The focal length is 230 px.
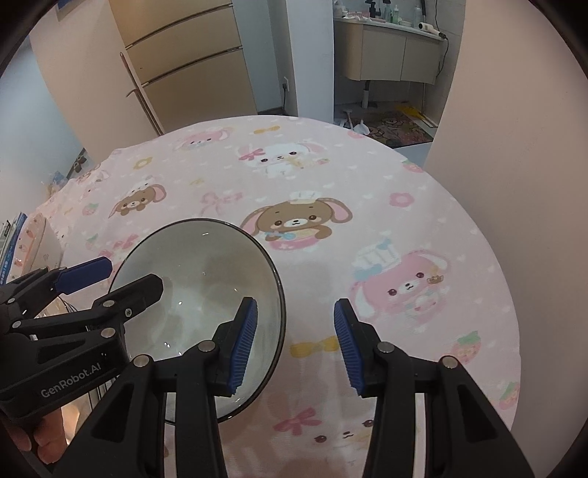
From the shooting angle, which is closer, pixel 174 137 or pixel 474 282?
pixel 474 282

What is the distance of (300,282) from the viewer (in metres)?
0.168

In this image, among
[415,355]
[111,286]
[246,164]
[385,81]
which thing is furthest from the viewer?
[385,81]

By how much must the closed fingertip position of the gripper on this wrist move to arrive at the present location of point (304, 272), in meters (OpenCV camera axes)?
(0.008, -0.016, 0.043)

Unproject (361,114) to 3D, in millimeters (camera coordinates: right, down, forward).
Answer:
(551, -1053, 1532)

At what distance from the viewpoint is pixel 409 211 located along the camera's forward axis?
0.192m

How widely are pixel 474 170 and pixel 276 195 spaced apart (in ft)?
1.028

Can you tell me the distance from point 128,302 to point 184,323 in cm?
6.1

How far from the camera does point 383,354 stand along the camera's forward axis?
7.1 centimetres

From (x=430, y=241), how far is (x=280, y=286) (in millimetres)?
148

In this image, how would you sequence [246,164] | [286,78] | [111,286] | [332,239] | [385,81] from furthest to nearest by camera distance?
[385,81] → [286,78] → [246,164] → [332,239] → [111,286]

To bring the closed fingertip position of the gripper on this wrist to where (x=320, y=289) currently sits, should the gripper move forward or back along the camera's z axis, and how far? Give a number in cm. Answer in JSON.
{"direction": "forward", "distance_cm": 3.5}

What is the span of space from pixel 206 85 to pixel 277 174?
102.6cm

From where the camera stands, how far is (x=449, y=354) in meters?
0.125

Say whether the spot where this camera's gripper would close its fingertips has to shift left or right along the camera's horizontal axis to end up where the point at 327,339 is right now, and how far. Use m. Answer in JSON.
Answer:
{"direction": "right", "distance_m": 0.023}

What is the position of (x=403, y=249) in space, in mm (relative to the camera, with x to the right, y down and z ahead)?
(92, 3, 174)

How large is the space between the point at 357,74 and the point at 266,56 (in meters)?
0.652

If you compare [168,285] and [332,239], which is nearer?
[168,285]

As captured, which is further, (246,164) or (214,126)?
(214,126)

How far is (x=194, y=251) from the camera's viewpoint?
137mm

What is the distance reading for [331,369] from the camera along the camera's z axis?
0.134 m

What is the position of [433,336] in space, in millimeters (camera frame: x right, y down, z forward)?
(104, 68, 135)

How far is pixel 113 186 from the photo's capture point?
0.263 m

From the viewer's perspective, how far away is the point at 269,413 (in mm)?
122

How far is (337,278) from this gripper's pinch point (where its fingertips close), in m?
0.051

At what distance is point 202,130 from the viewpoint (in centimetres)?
29.8

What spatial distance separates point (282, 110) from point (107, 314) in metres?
1.877
